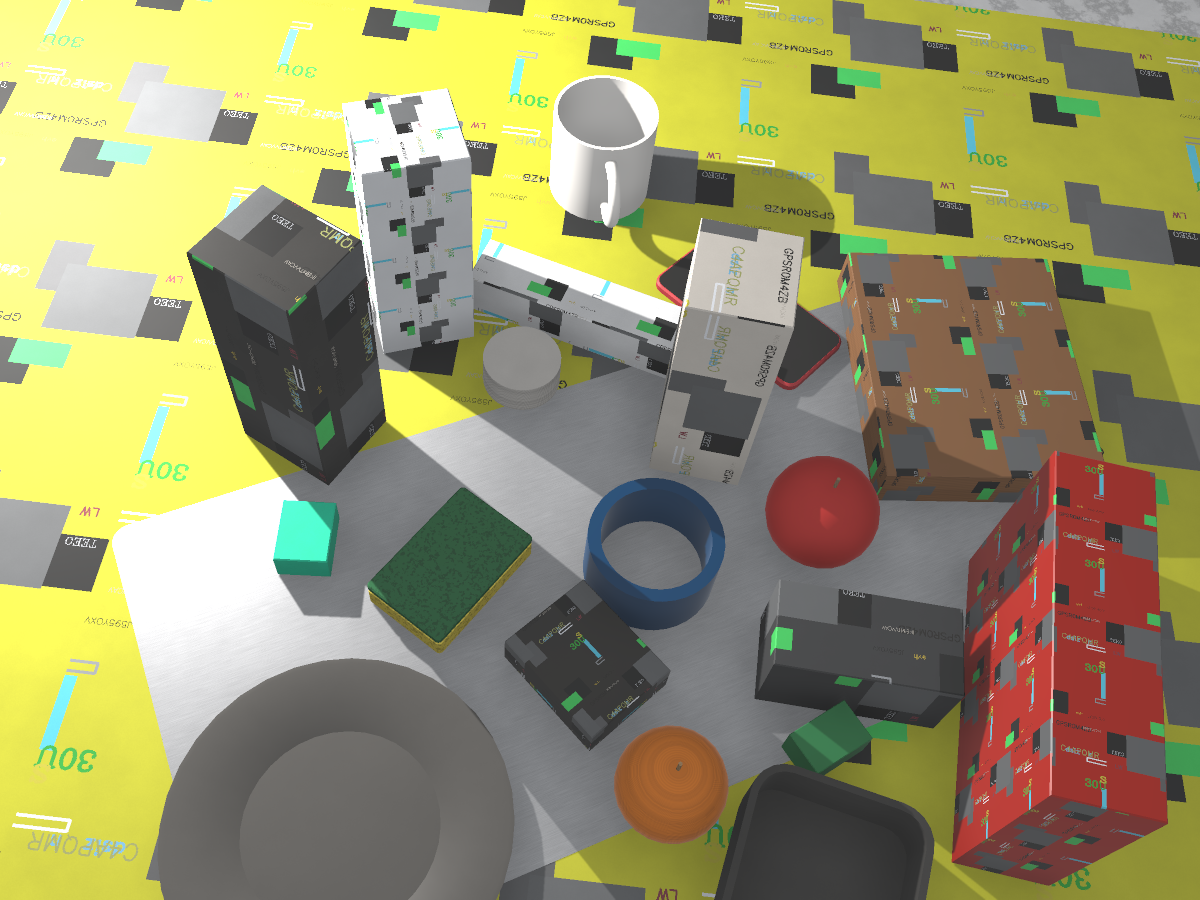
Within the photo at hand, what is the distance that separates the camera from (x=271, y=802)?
74.0cm

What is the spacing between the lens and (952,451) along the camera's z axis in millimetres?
875

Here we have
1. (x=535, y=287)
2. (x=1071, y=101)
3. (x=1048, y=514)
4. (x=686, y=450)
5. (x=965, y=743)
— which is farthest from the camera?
(x=1071, y=101)

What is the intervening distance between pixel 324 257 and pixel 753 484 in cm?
36.0

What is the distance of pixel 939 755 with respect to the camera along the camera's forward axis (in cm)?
79.4

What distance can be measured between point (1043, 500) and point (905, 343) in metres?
0.220

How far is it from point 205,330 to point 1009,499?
0.626m

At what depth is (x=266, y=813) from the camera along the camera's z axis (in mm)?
736

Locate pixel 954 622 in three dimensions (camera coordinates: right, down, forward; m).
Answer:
(0.229, 0.112, 0.774)

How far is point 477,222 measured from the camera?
100.3 centimetres

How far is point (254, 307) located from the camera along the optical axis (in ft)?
2.327

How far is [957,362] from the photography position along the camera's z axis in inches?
36.13

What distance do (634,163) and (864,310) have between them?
0.219 metres

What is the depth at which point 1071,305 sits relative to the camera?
100.7 centimetres

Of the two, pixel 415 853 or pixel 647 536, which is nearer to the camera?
pixel 415 853

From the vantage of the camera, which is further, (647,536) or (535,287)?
(535,287)

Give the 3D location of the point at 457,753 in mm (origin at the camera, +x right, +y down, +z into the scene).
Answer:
(-90, 192, 758)
